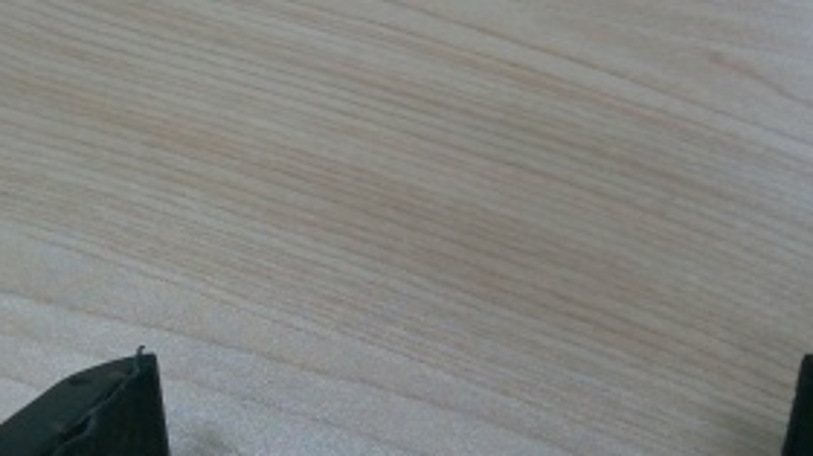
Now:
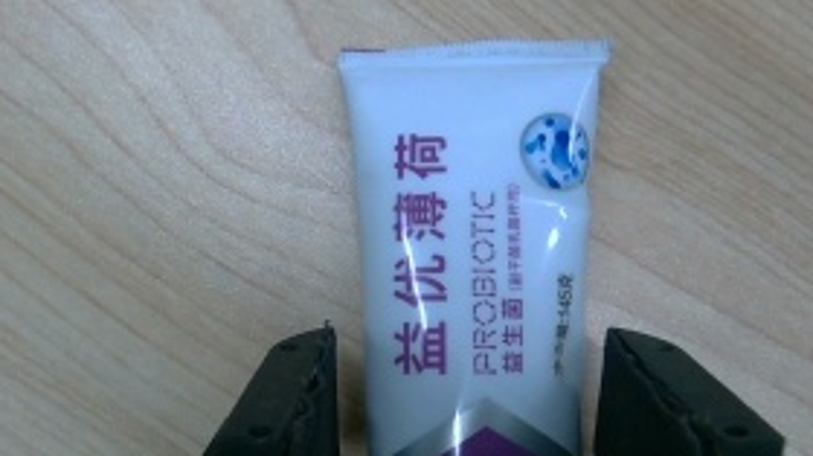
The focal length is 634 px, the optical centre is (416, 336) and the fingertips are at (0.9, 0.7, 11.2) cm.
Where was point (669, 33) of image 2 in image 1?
[4, 107]
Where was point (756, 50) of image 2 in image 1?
[81, 104]
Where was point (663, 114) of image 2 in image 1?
out of view
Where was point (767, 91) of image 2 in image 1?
[92, 128]
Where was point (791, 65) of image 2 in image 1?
[112, 107]
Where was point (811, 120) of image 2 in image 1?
[132, 139]
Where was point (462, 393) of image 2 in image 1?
out of view
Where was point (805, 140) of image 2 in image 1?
[127, 153]
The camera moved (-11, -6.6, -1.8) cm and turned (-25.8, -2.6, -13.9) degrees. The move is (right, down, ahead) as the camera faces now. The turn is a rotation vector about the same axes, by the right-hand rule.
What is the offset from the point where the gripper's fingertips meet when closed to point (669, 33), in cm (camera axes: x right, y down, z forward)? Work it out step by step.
Match in image 1: (4, 107)
Lens distortion: small
With the camera's turn undone = (4, 107) rotated by (25.8, 2.6, 13.9) degrees = (25, -438)
Disparity in x = 25 - 669 = -644 px
Pixels from centre = 25 - 416 = -391 px
Depth = (focal length * move right - pixels from centre * move ahead) / disparity = (634 * (-11) - (-391) * (-1.8)) / (-644) = (-6974 - 703.8) / (-644) = -7677.8 / (-644) = 11.9 cm
Right of the camera = (x - centre x) * depth / focal length = (669 - 416) * 11.9 / 634 = 4.7 cm
Down from the camera = (y - centre y) * depth / focal length = (33 - 336) * 11.9 / 634 = -5.7 cm
From the fingertips = (right, down, depth) - fingertips = (4.7, -5.7, 11.9) - (0.9, 0.7, 11.2) = (3.8, -6.4, 0.7) cm
Between the fingers? no
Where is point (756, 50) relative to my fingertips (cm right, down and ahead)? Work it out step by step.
Match in image 1: (81, 104)
Lens distortion: small
With the camera's turn undone = (81, 104) rotated by (25.8, 2.6, 13.9) degrees = (127, -417)
Disparity in x = 127 - 756 = -629 px
Pixels from centre = 127 - 416 = -289 px
Depth = (focal length * move right - pixels from centre * move ahead) / disparity = (634 * (-11) - (-289) * (-1.8)) / (-629) = (-6974 - 520.2) / (-629) = -7494.2 / (-629) = 11.9 cm
Right of the camera = (x - centre x) * depth / focal length = (756 - 416) * 11.9 / 634 = 6.4 cm
Down from the camera = (y - centre y) * depth / focal length = (50 - 336) * 11.9 / 634 = -5.4 cm
From the fingertips = (right, down, depth) - fingertips = (6.4, -5.4, 11.9) - (0.9, 0.7, 11.2) = (5.5, -6.1, 0.7) cm
Between the fingers? no
